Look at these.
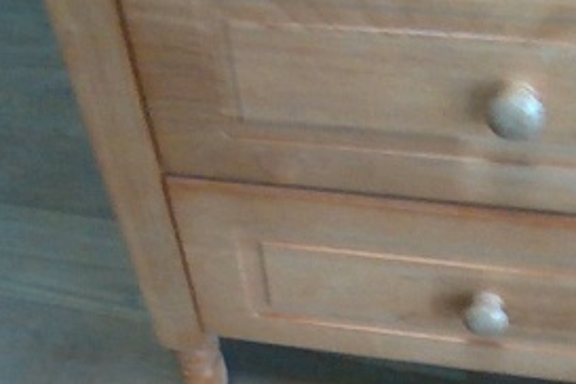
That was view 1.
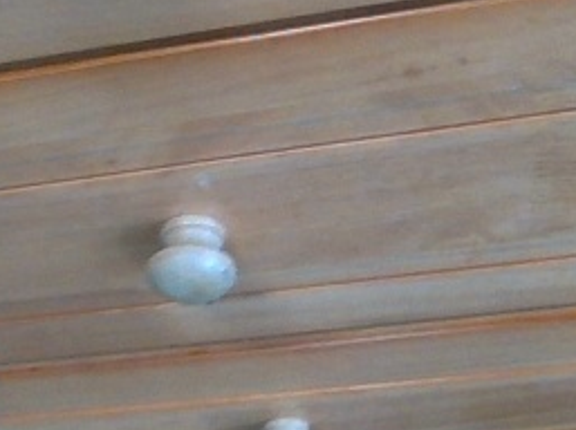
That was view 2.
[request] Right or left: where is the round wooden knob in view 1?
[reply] Right
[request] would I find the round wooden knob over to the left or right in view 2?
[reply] Left
